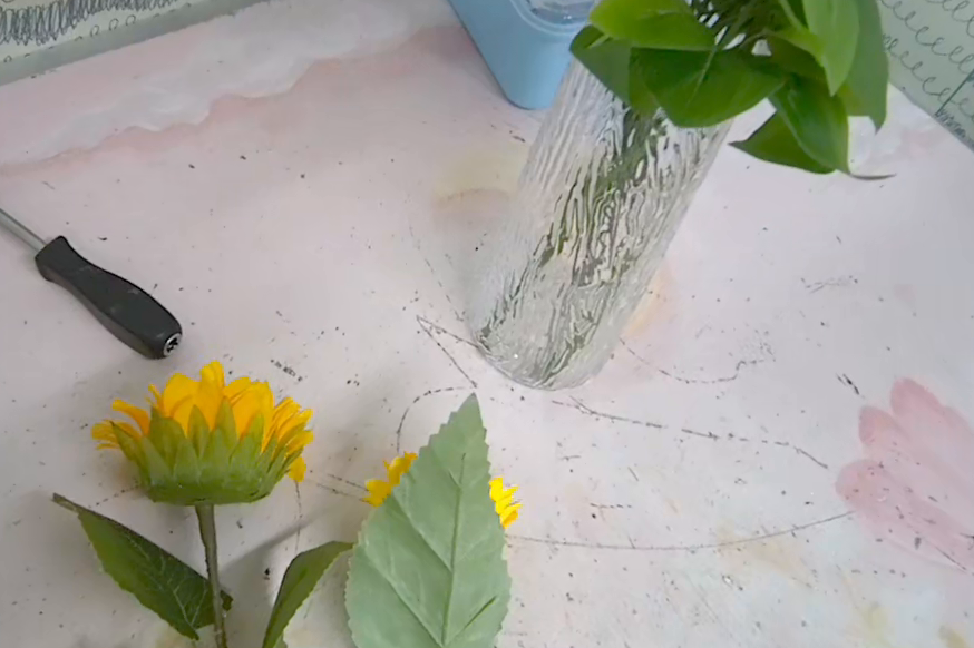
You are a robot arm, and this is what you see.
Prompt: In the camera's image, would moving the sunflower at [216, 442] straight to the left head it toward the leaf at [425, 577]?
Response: No.

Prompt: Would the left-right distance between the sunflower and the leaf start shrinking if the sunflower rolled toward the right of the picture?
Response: Yes.

